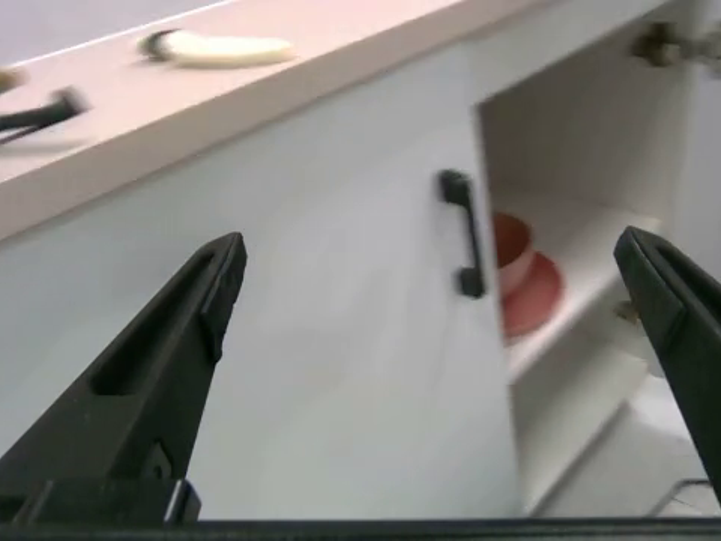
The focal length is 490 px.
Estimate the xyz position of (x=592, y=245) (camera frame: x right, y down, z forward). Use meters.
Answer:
(0.321, -0.034, 0.658)

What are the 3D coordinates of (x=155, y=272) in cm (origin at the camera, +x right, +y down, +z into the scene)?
(-9.3, 0.1, 23.2)

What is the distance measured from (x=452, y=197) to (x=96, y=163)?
216 millimetres

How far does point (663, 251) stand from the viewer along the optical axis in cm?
11.2

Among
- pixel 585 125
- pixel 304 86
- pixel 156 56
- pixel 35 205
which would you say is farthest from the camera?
pixel 585 125

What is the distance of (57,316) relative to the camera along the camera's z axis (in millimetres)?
213

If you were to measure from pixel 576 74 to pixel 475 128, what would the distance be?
410 mm

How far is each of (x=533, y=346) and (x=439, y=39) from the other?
1.221 ft

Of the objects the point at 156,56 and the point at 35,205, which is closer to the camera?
the point at 35,205

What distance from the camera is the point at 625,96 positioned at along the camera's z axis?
24.31 inches

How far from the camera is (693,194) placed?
61.7 centimetres

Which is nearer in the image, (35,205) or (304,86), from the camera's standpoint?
(35,205)

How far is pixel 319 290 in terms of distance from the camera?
295 mm

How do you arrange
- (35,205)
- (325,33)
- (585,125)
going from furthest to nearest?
(585,125) → (325,33) → (35,205)

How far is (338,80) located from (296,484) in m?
0.253

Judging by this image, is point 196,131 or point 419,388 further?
point 419,388

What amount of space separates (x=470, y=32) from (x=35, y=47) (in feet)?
2.056

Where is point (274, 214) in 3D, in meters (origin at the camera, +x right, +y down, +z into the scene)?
(-0.044, -0.029, 0.261)

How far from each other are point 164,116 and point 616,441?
91.3 centimetres

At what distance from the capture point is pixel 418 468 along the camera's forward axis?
41.7cm

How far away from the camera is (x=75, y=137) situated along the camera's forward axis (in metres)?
0.213

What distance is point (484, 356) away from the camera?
1.437 feet

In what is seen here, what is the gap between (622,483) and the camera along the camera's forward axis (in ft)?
2.572
